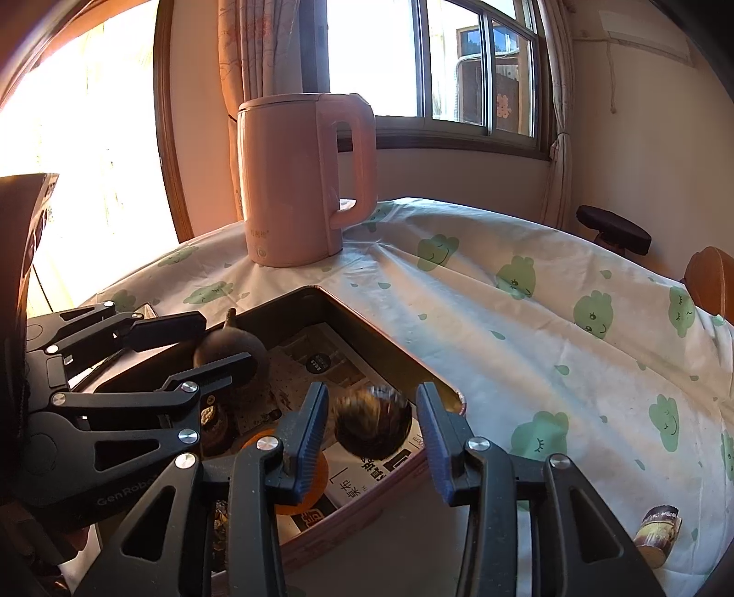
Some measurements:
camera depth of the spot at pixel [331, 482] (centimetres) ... 13
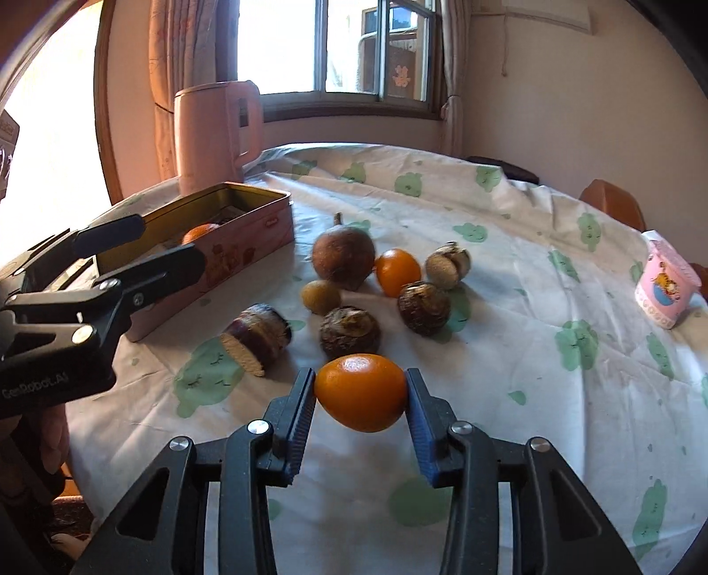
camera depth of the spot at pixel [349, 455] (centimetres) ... 12
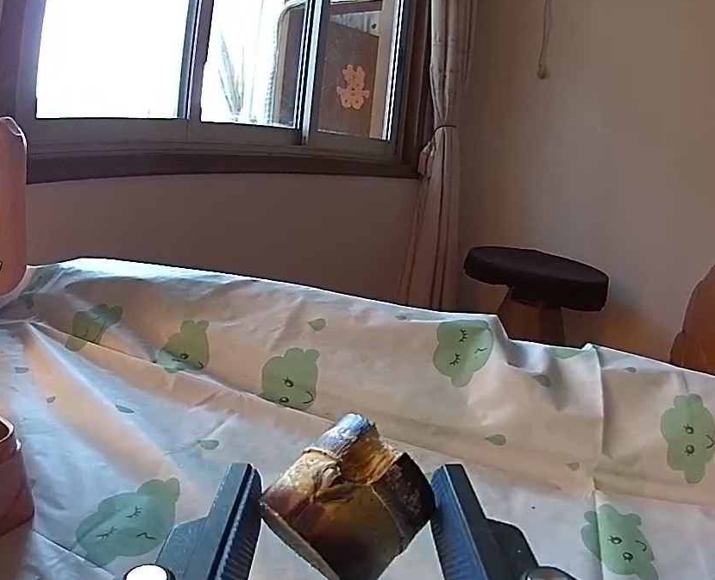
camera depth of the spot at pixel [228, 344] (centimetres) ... 39
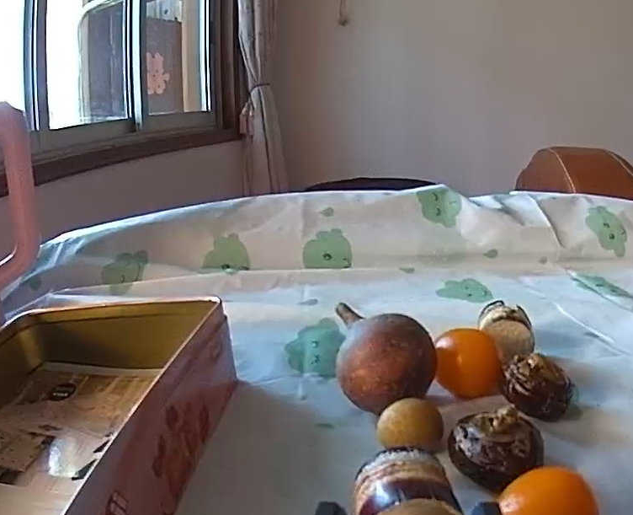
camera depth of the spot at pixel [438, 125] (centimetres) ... 252
